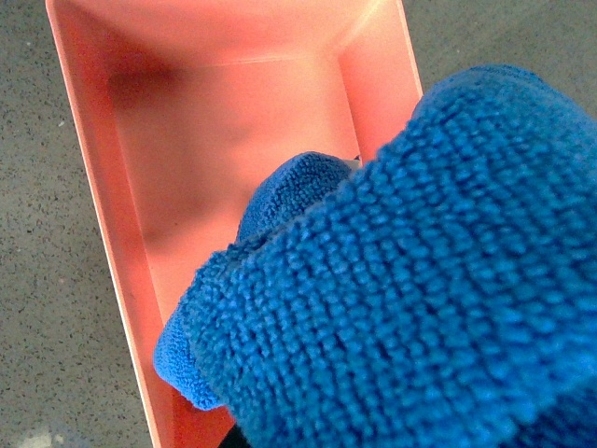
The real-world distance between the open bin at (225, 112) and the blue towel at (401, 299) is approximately 0.333 m.
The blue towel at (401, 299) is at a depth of 0.053 m.
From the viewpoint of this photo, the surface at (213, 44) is 0.314 m away.
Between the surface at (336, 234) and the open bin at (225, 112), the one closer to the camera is the surface at (336, 234).
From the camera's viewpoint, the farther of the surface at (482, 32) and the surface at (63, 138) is the surface at (482, 32).
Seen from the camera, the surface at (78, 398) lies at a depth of 0.296 m.
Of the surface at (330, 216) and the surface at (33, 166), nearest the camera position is the surface at (330, 216).
